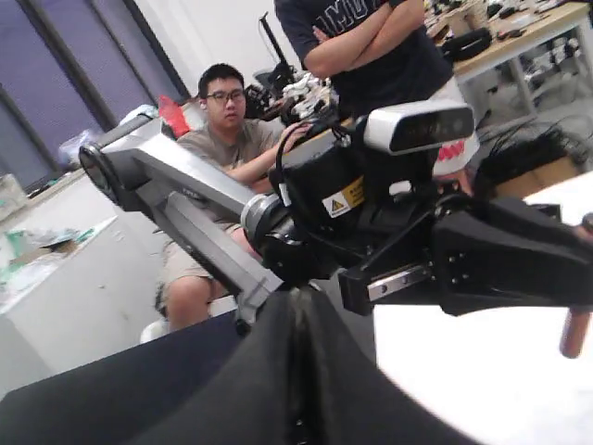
the point at (321, 345)-to-point at (157, 41) depth gap: 367 centimetres
more remote of the point at (198, 234) and the point at (372, 152): The point at (198, 234)
range offset the point at (559, 56) behind the point at (411, 389): 235 centimetres
the point at (157, 34) camera range: 379 centimetres
real distance the point at (372, 152) to the point at (198, 234): 34 centimetres
